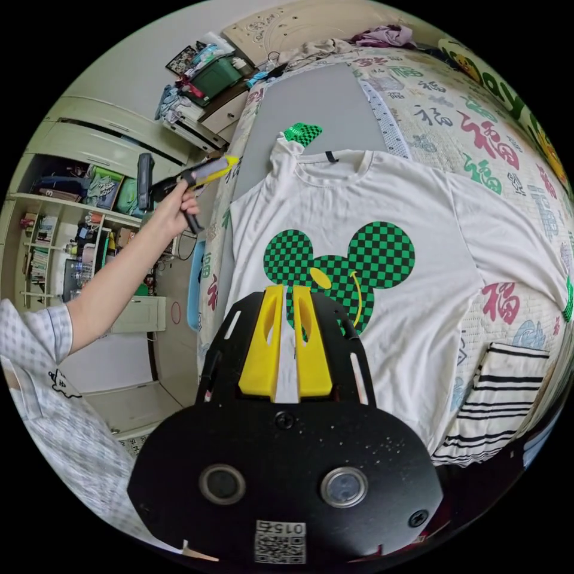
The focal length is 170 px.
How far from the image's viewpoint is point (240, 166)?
0.513m

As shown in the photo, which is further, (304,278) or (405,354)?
(304,278)

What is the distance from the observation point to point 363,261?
0.998 feet

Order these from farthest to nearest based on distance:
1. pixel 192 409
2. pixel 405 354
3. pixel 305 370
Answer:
1. pixel 405 354
2. pixel 305 370
3. pixel 192 409

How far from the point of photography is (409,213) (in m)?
0.259

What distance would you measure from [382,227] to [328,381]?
1.066 ft

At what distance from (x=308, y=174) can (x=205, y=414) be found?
0.475m

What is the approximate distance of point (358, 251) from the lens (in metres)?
0.309

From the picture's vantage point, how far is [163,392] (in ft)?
6.647

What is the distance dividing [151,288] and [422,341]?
309.9 centimetres

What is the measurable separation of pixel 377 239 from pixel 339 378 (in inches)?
12.10

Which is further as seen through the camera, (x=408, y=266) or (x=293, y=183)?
(x=293, y=183)

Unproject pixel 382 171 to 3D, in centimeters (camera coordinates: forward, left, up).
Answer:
(27.6, -20.4, 26.0)

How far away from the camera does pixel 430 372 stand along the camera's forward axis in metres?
0.228

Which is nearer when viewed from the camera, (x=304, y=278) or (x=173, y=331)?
(x=304, y=278)

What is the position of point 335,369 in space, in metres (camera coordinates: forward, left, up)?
(0.066, -0.020, -0.033)

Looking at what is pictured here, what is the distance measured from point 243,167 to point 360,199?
45.6 cm

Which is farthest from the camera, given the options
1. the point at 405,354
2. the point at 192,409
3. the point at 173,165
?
the point at 173,165

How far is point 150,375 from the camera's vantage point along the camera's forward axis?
212.8 cm

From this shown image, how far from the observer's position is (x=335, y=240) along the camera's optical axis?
0.333 meters

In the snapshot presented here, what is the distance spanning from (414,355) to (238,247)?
19.32 inches

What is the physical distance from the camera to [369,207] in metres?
0.299

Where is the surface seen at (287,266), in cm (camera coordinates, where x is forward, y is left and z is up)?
(38.4, 0.0, 5.9)
